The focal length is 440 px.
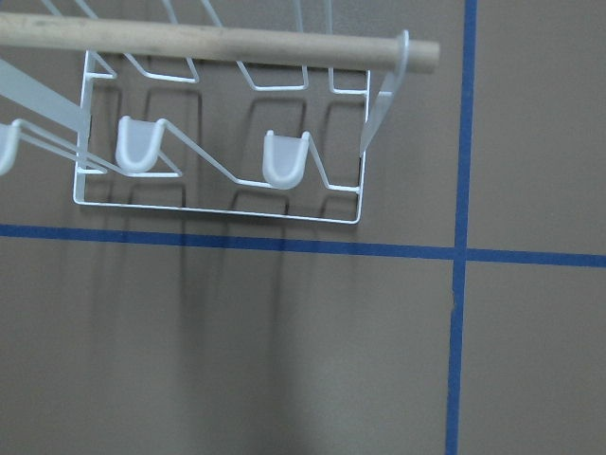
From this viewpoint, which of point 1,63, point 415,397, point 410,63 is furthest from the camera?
point 415,397

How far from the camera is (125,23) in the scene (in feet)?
0.610

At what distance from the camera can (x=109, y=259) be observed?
35.7 centimetres

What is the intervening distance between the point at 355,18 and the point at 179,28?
21.7 cm

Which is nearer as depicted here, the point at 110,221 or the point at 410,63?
the point at 410,63

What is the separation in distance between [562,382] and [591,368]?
2.5 cm

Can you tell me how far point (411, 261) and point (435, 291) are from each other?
31 mm

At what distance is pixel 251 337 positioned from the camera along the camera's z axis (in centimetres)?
35.3

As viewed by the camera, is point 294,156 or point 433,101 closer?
point 294,156

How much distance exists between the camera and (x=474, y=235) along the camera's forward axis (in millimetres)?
353

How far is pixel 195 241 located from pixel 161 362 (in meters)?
0.102

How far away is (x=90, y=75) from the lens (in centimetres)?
35.5

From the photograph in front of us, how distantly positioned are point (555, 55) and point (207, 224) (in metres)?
0.315

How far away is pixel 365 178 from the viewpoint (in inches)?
13.98

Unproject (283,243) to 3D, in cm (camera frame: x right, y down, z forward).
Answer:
(-1.7, 1.4, 35.5)

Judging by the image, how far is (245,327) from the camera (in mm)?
354

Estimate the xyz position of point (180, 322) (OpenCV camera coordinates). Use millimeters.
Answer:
(-100, 78, 355)

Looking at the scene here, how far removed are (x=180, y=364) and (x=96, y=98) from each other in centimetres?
22.8

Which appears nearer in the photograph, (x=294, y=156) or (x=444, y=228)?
(x=294, y=156)

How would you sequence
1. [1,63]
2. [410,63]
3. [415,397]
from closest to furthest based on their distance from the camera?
[410,63] < [1,63] < [415,397]

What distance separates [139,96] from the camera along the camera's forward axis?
35.8cm

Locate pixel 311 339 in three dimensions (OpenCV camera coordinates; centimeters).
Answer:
(0.6, 9.2, 35.3)

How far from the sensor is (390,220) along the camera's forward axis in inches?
13.92
